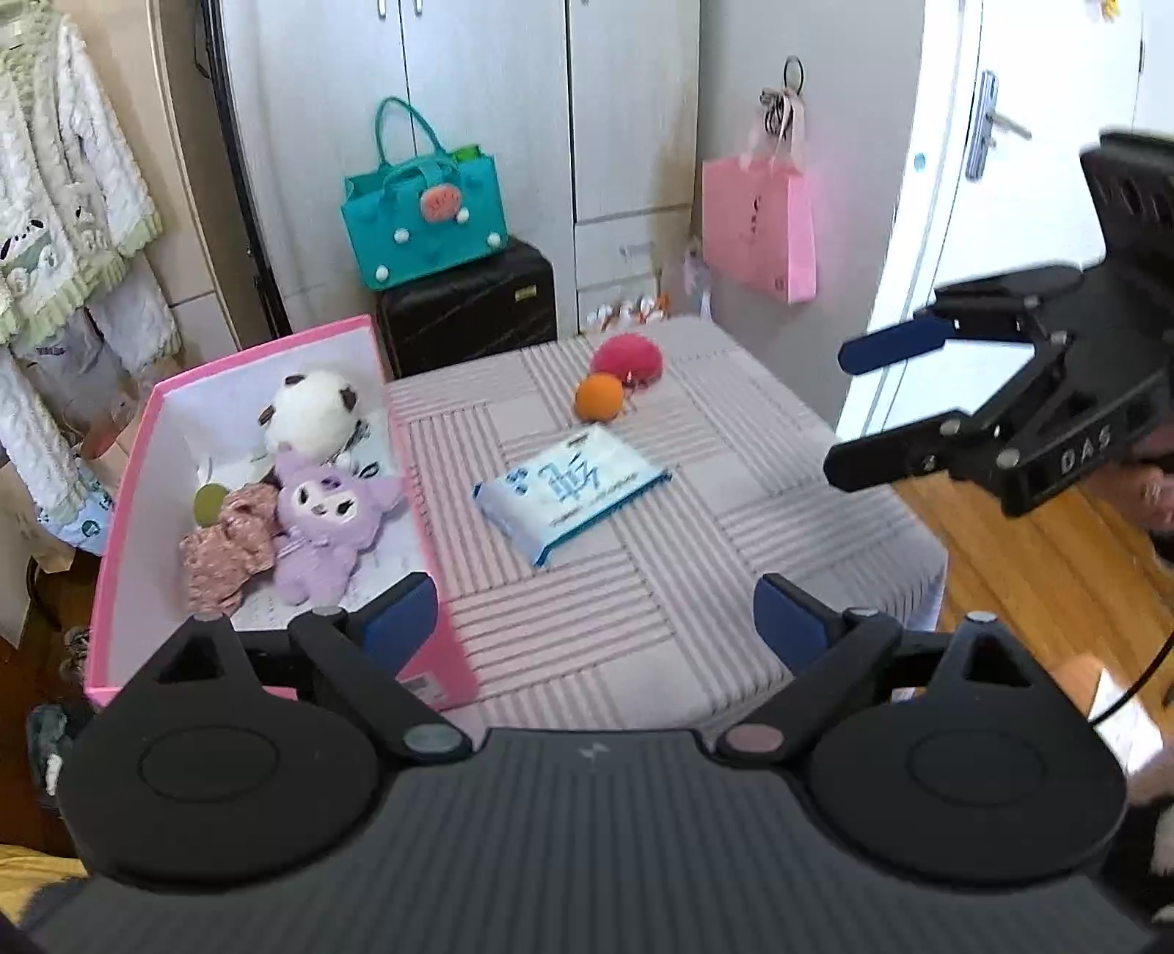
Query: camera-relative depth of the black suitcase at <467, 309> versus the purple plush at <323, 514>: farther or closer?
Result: farther
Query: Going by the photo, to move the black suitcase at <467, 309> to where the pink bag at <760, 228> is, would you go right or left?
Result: right
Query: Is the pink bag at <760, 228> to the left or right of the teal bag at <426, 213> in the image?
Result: right
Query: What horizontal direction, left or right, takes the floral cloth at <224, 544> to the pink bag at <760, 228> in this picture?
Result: right
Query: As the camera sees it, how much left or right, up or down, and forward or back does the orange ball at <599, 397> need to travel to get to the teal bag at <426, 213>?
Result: left by 30.4 cm / up by 38.5 cm / forward by 43.1 cm
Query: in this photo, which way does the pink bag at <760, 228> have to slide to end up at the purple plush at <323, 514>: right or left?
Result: left
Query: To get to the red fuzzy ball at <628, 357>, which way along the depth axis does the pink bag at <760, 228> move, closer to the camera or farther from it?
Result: closer
